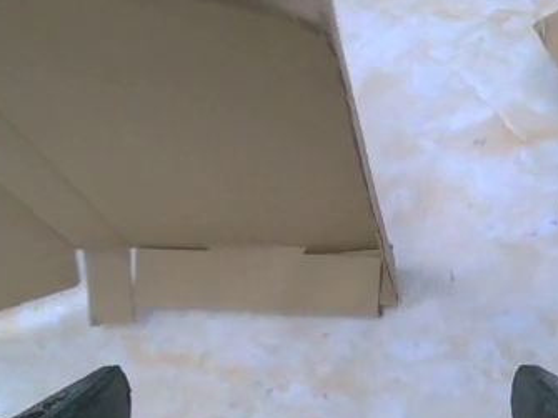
Farther one, the spot at <4, 388> or the spot at <80, 209>?

The spot at <4, 388>

Does the gap between the lens and the spot at <528, 97> exceed 66 centimetres? Return a boolean.

False

Distance of the spot at <482, 199> from the lens? [centimetres] No need to be exact. Write numbers in words.

Thirty-seven centimetres

